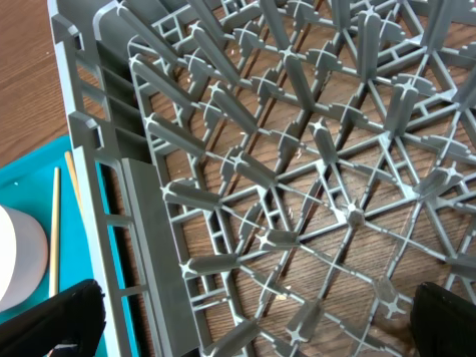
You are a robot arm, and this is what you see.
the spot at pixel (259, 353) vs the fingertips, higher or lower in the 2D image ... lower
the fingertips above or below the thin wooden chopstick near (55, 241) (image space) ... below
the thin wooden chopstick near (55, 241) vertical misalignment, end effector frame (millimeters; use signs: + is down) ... 130
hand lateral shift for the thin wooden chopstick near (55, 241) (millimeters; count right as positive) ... -213
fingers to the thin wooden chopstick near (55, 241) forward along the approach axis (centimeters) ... 20.9
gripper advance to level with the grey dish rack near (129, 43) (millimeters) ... 299
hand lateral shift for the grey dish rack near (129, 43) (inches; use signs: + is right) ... -5.4
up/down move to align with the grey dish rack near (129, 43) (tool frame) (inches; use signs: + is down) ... -2.3
